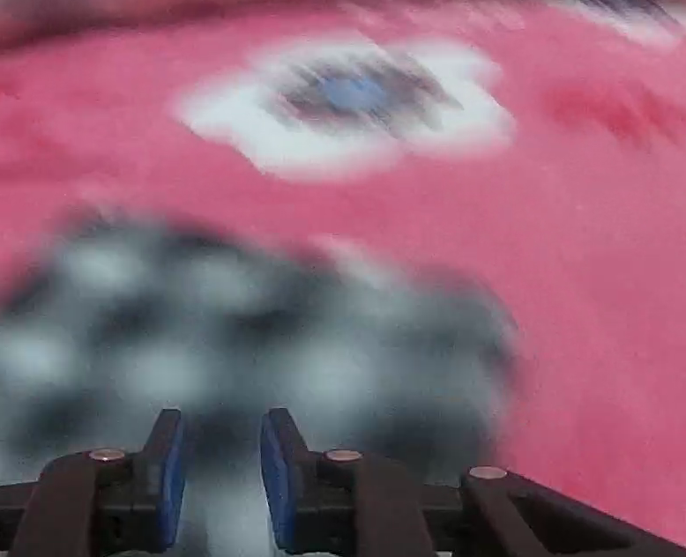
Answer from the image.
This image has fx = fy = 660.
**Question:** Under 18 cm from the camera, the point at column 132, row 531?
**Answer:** yes

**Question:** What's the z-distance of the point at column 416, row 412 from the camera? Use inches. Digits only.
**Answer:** 7.9

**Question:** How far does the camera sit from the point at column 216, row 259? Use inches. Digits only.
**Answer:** 11.1

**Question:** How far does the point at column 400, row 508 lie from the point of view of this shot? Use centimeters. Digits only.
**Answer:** 8.1

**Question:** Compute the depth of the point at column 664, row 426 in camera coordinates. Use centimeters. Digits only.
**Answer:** 24.2

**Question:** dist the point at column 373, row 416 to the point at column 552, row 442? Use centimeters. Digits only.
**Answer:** 8.4

